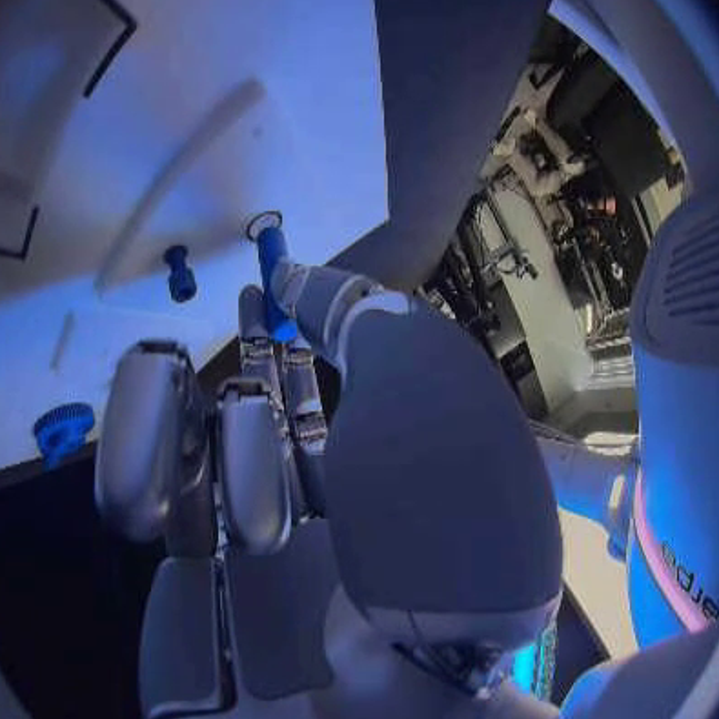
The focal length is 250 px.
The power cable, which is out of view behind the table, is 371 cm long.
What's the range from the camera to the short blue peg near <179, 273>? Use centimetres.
~9.3cm.

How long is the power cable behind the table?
371 cm

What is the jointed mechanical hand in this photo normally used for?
Gripping and handling objects

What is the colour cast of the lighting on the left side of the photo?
Strongly blue

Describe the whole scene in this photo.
A grey robotic hand with jointed fingers reaches toward a pale surface and holds a blue cylindrical part. Other blue parts, including one with a ridged edge, are on or near the surface. A cluttered room is visible in the background on the right.

